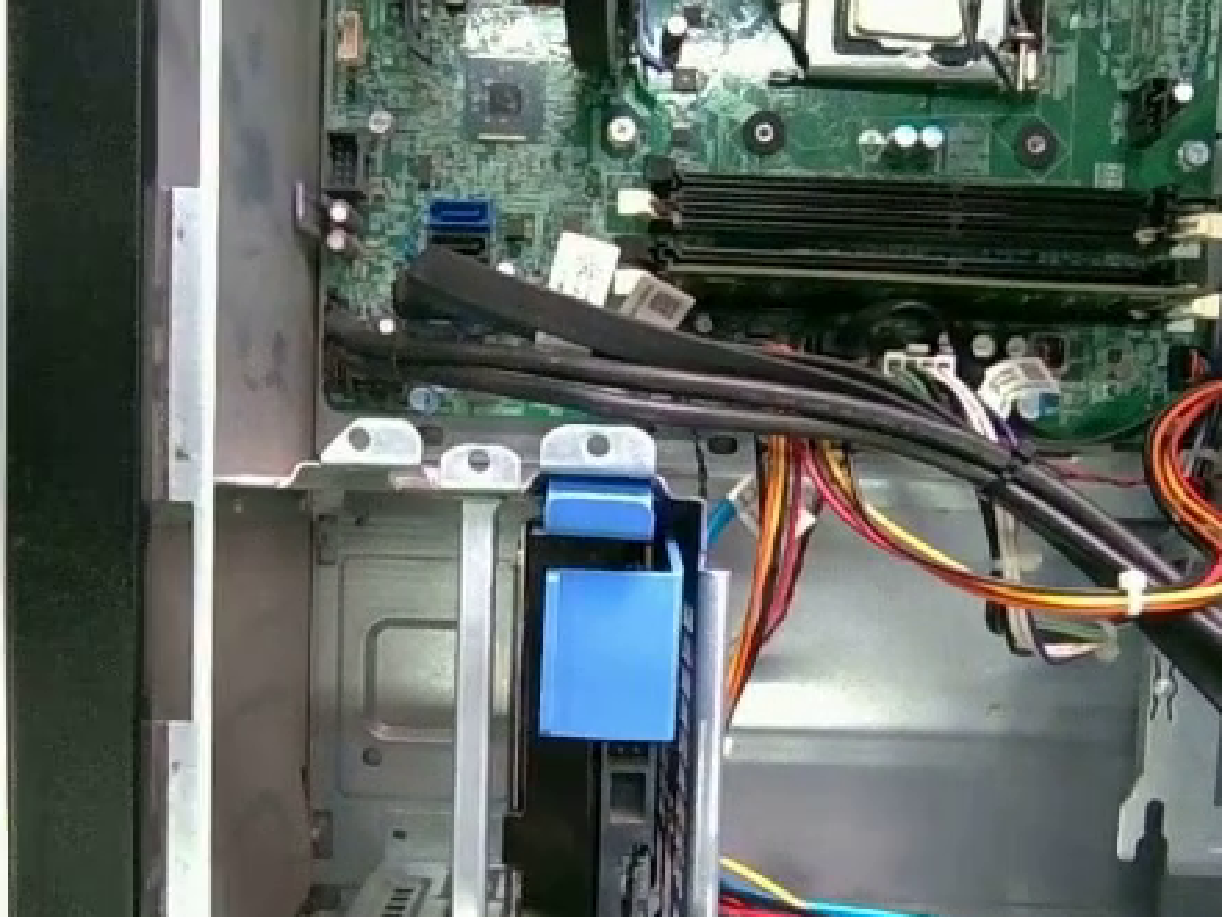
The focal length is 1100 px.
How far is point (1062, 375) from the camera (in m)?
0.303
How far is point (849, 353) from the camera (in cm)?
28.0
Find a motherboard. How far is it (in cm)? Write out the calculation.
Pixel: (907, 134)
Edges: (328, 144), (1214, 169)
Apparent size = sqrt((1214 - 328)**2 + (169 - 144)**2) = 886 px
Real size ~ 24.2 cm
Depth = focal length * real size / apparent size = 1100 * 24.2 / 886 = 30.0 cm
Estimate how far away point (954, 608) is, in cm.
32.5
